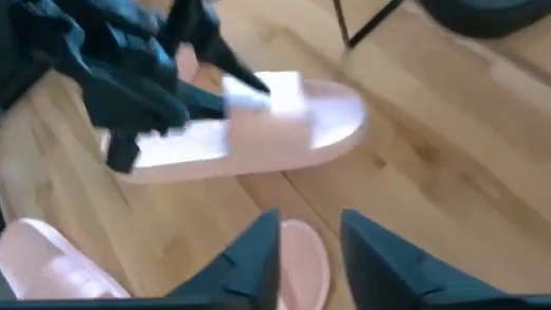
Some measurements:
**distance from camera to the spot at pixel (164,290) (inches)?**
15.0

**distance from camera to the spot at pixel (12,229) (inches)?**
18.5

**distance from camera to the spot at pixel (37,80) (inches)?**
24.0

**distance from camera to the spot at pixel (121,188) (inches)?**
18.0

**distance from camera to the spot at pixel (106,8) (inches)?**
7.9

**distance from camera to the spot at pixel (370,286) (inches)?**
3.2

